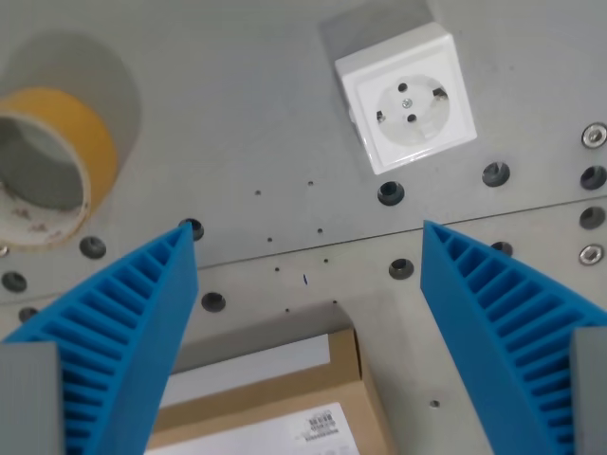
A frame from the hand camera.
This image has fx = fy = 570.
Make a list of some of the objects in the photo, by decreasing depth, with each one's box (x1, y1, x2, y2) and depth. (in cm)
1. cardboard box: [146, 329, 396, 455]; 38.8 cm
2. yellow tape roll: [0, 88, 118, 249]; 37.6 cm
3. white power socket: [336, 23, 476, 174]; 33.0 cm

